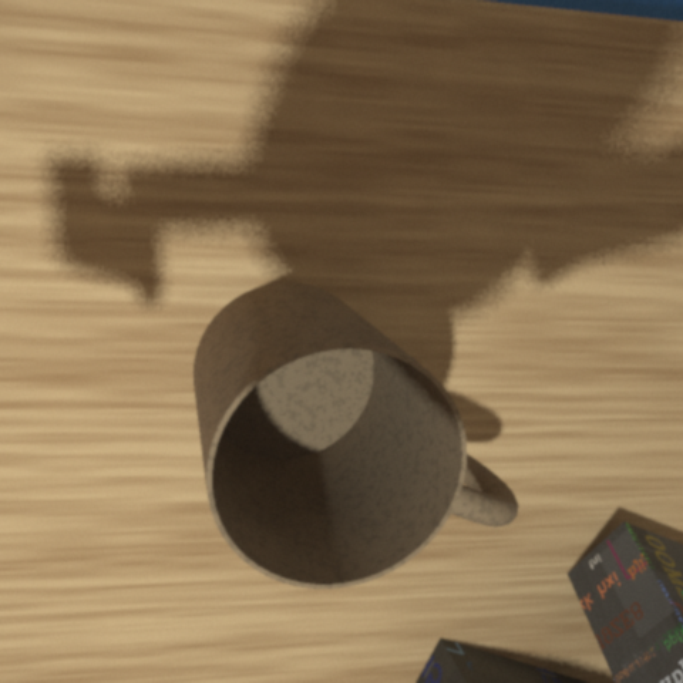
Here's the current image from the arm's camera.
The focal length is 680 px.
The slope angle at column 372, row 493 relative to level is 90 degrees.
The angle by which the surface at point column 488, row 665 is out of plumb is 0 degrees.
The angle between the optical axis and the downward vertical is 21 degrees.
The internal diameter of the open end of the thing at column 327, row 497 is 7.0 cm.
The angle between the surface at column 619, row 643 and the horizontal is 90 degrees.
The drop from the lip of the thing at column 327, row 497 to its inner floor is 8.2 cm.
